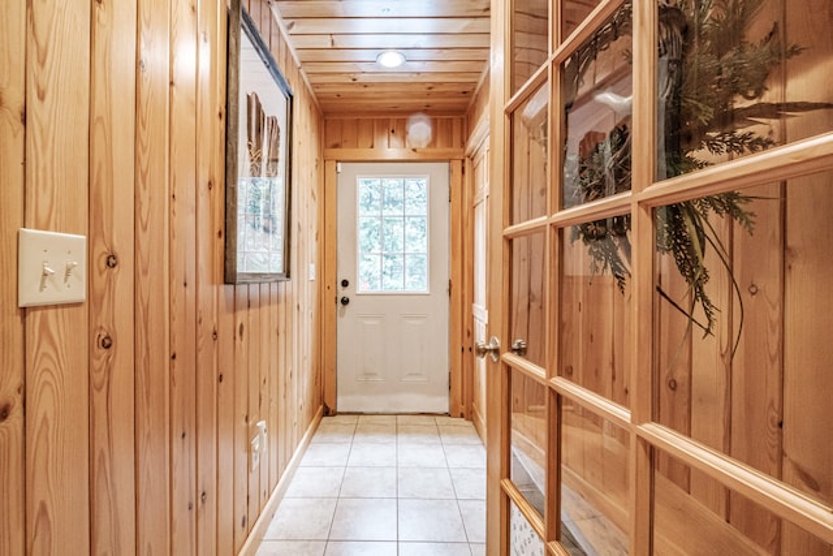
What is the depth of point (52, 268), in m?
0.631
